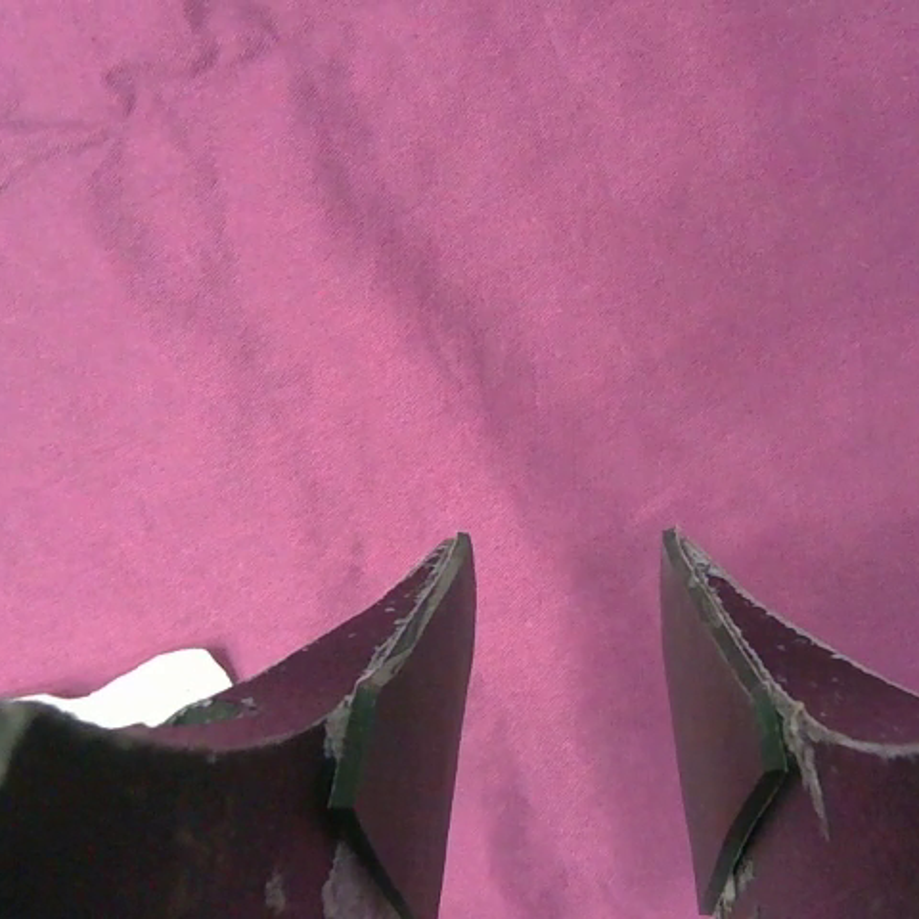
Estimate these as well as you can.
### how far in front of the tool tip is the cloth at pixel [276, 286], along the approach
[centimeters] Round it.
8

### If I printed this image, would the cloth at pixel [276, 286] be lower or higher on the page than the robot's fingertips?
higher

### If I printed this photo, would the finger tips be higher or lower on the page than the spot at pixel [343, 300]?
lower

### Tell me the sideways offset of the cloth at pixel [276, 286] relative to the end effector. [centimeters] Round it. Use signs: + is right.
-7

